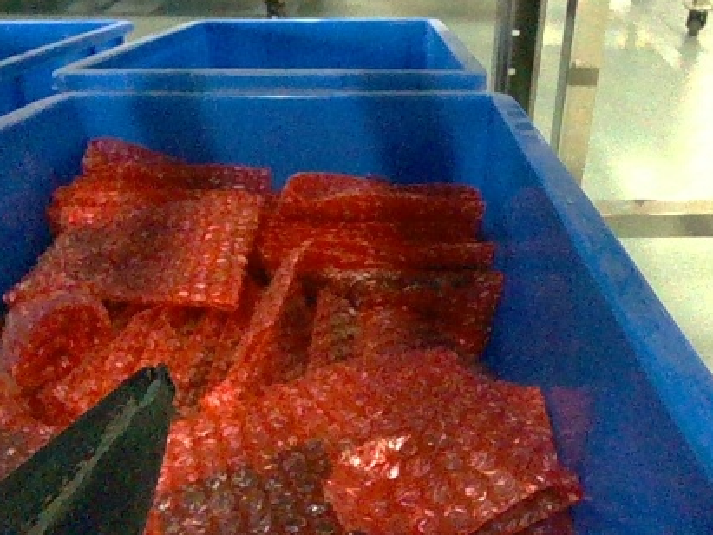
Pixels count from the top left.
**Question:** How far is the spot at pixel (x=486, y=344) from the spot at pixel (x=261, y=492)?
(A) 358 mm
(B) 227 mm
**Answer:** B

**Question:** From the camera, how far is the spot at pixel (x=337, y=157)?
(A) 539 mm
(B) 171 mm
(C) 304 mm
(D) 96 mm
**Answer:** A

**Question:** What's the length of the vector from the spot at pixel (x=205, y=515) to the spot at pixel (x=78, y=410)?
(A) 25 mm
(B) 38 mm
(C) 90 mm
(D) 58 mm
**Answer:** C

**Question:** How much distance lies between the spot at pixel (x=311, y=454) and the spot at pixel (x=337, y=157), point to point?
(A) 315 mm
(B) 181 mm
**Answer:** A

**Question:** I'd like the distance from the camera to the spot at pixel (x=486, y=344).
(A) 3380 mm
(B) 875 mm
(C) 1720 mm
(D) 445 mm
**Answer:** D

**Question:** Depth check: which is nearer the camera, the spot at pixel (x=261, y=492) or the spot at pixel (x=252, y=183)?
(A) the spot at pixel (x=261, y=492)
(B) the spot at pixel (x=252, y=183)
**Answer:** A

